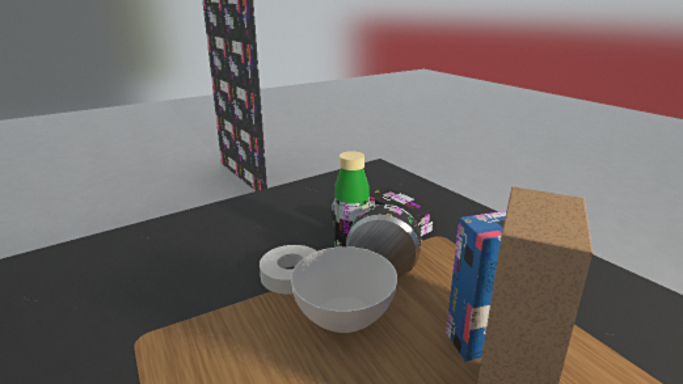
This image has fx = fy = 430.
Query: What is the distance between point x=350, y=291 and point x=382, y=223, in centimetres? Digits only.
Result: 8.2
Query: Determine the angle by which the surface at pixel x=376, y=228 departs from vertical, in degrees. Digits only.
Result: 0
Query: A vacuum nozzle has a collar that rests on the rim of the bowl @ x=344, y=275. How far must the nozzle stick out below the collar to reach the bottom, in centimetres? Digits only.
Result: 4.7
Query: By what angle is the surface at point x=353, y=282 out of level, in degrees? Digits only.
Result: 51
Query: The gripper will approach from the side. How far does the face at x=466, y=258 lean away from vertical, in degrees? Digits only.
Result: 0
